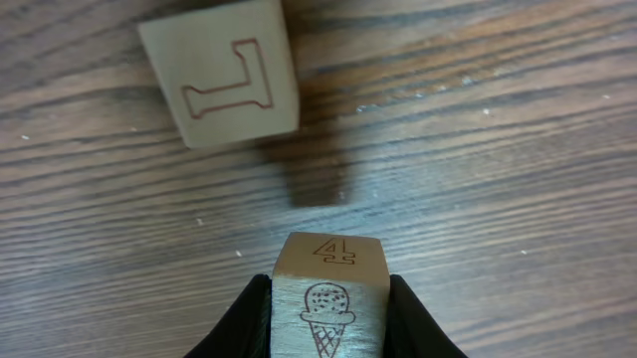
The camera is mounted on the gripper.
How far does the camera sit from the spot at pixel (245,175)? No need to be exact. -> Approx. 12 cm
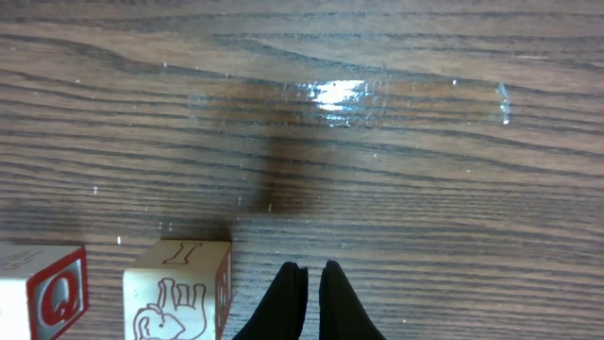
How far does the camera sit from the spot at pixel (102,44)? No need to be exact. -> Approx. 12 cm
